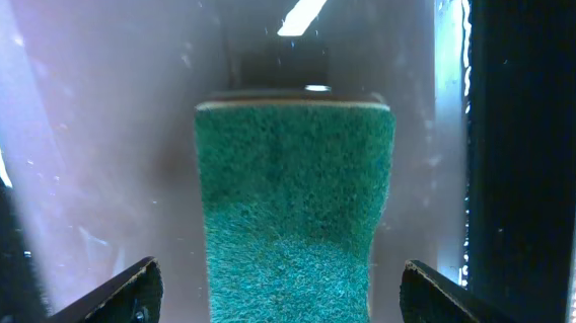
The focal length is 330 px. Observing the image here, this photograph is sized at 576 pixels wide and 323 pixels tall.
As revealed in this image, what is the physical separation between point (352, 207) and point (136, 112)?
0.081 m

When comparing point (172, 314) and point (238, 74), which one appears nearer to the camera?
point (238, 74)

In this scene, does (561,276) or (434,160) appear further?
(434,160)

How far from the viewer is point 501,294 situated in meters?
0.121

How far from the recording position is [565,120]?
0.086m

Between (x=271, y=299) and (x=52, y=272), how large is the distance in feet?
0.307

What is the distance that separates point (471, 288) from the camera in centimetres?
13.7

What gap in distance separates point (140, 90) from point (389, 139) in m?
0.085

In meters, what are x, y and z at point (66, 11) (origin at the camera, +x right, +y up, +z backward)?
(-0.074, 0.050, -0.106)

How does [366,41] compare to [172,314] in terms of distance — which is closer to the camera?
[366,41]

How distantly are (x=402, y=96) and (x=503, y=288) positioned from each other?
78mm

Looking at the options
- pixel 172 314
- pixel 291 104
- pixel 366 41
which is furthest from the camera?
pixel 172 314

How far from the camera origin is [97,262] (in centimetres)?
13.0

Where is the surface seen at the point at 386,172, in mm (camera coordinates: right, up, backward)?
(29, -3, -97)

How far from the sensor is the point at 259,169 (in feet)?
0.305

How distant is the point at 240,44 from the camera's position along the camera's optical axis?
0.111m

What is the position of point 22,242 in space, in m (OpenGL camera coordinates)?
(-0.105, -0.032, -0.127)

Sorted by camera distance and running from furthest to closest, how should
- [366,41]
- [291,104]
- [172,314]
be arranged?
[172,314] → [366,41] → [291,104]

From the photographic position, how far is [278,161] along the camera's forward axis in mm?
92

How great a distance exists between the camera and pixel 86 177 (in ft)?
0.397

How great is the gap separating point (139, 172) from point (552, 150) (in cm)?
13.2

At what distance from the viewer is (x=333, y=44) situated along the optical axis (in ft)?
0.366

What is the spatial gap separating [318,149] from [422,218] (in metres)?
0.063
